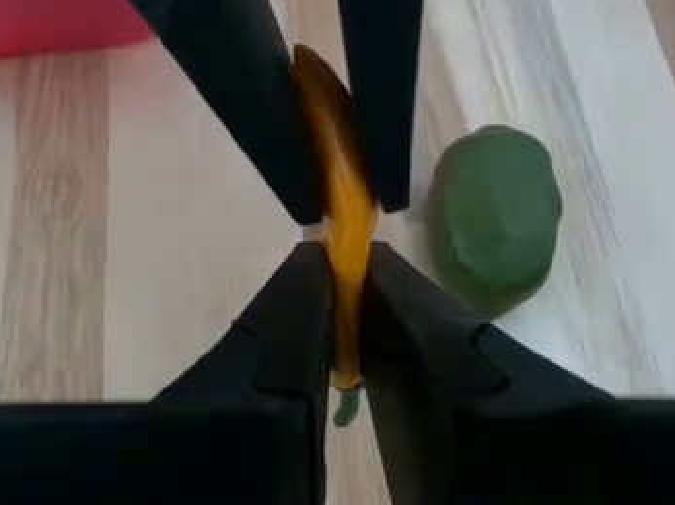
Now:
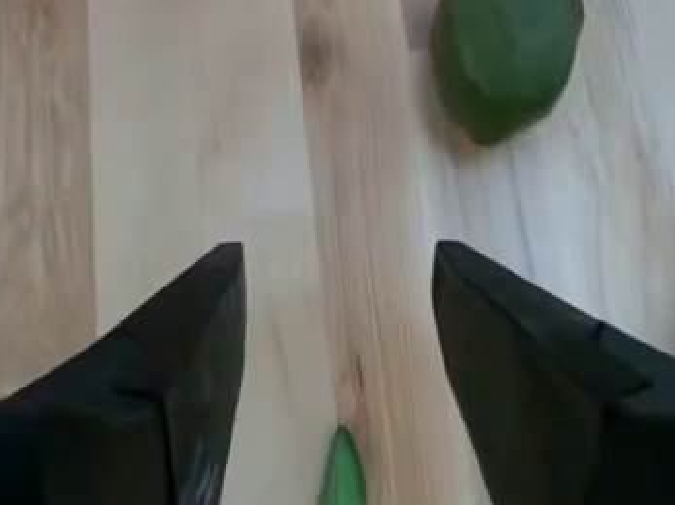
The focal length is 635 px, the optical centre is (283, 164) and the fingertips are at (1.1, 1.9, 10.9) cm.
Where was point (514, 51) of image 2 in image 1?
[501, 239]
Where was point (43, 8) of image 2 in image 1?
[67, 175]
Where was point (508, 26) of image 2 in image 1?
[495, 216]
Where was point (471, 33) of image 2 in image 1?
[462, 222]
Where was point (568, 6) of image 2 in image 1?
[548, 201]
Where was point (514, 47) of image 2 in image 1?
[501, 236]
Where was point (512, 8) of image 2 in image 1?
[498, 200]
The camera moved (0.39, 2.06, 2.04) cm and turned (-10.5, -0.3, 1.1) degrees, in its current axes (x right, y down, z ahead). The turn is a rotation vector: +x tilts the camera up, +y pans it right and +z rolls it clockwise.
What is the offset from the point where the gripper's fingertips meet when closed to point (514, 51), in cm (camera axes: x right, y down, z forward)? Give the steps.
Same point in image 1: (501, 239)
Lens distortion: small
Without the rotation = (501, 239) rotated by (10.5, 0.3, -1.1) degrees = (504, 118)
Parallax in y = 118 - 51 = 67 px
Pixels from centre = 118 - 164 = -46 px
Depth = (focal length · move down - pixels from centre · move ahead) / parallax = (635 · 2.06 - (-46) · 2.04) / 67 = (1308.1 - (-93.84)) / 67 = 1401.94 / 67 = 20.9 cm
Right of the camera = (x - centre x) · depth / focal length = (514 - 283) · 20.9 / 635 = 7.6 cm
Down from the camera = (y - centre y) · depth / focal length = (51 - 164) · 20.9 / 635 = -3.7 cm
From the fingertips = (right, down, depth) - fingertips = (7.6, -3.7, 20.9) - (1.1, 1.9, 10.9) = (6.5, -5.6, 10.0) cm
Between the fingers? no
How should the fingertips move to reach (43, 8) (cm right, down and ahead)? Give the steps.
Same point in image 1: (67, 175)
Lens distortion: small
Without the rotation = (67, 175) rotated by (10.5, 0.3, -1.1) degrees = (67, 62)
Parallax in y = 62 - 8 = 54 px
Pixels from centre = 62 - 164 = -102 px
Depth = (focal length · move down - pixels from centre · move ahead) / parallax = (635 · 2.06 - (-102) · 2.04) / 54 = (1308.1 - (-208.08)) / 54 = 1516.18 / 54 = 28.1 cm
Right of the camera = (x - centre x) · depth / focal length = (43 - 283) · 28.1 / 635 = -10.6 cm
Down from the camera = (y - centre y) · depth / focal length = (8 - 164) · 28.1 / 635 = -6.9 cm
From the fingertips = (right, down, depth) - fingertips = (-10.6, -6.9, 28.1) - (1.1, 1.9, 10.9) = (-11.7, -8.8, 17.2) cm
Between the fingers? no
